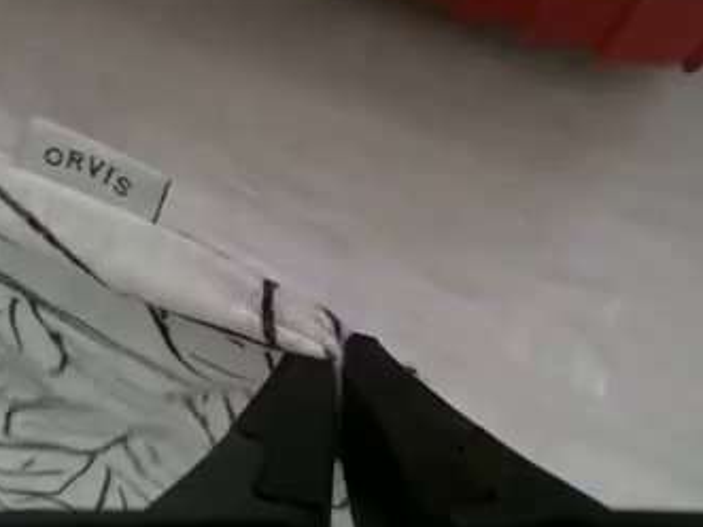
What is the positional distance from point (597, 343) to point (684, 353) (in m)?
0.03

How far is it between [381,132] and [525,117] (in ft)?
0.22

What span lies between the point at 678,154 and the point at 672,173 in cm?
1.1

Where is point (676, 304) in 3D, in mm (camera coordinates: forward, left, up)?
(287, -127, -16)

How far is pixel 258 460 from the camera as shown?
2.59 inches

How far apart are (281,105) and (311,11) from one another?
6.0cm

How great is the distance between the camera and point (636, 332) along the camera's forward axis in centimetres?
28.1

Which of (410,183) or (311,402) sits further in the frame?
(410,183)

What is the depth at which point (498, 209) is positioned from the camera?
296 mm

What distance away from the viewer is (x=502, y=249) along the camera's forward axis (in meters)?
0.29

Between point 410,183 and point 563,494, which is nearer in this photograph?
point 563,494

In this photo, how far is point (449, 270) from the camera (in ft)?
0.93

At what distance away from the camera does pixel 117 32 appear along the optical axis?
0.32 meters

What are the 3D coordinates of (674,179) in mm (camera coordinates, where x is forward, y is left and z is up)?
(309, -136, 36)

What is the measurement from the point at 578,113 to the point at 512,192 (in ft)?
0.18

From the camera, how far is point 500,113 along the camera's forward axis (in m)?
0.32

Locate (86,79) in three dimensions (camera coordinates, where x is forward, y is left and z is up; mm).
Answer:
(304, 123, 85)

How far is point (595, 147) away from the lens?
0.32m

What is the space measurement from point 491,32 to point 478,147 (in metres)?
0.07

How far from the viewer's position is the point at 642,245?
0.30 m

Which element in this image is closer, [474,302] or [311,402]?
[311,402]
